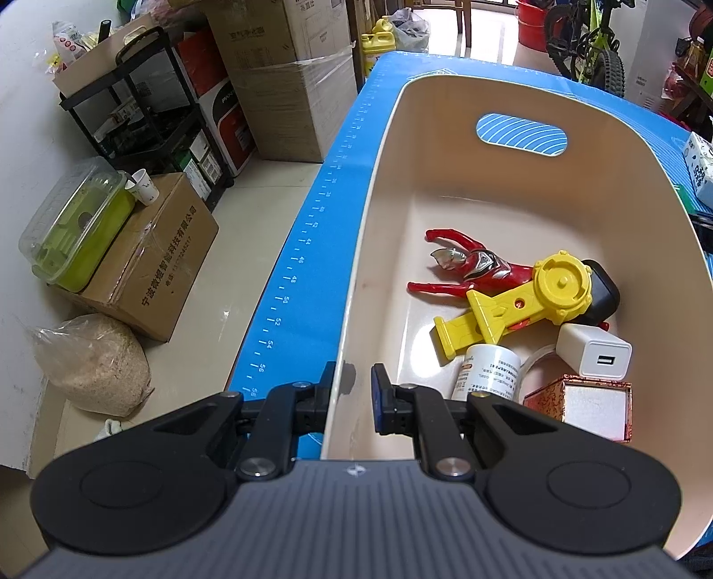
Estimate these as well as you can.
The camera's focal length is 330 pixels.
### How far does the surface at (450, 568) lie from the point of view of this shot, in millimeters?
Roughly 34 mm.

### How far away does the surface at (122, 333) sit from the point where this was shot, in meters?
Its depth is about 0.664 m.

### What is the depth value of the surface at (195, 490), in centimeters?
Maybe 4.7 cm.

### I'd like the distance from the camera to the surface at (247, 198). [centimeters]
Maybe 98.3 cm.

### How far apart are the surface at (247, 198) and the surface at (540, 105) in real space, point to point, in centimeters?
That's roughly 93.5 cm.

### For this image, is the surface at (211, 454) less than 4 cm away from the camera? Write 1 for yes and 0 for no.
0

